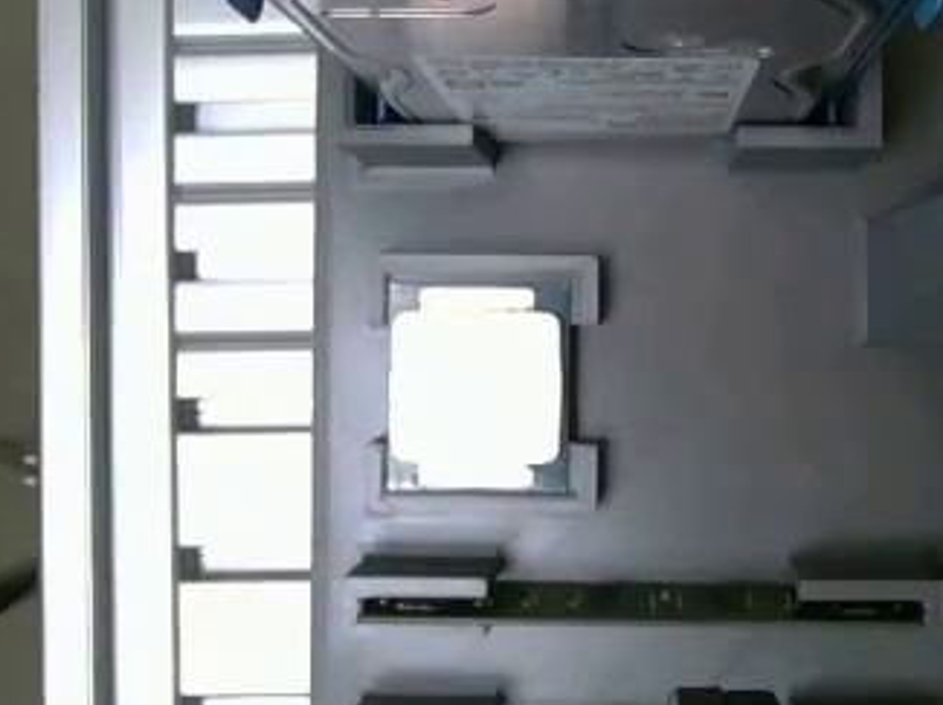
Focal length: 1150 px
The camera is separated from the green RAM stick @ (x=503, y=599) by 11.2 in.
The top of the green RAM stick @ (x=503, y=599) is 0.9 in above the table.
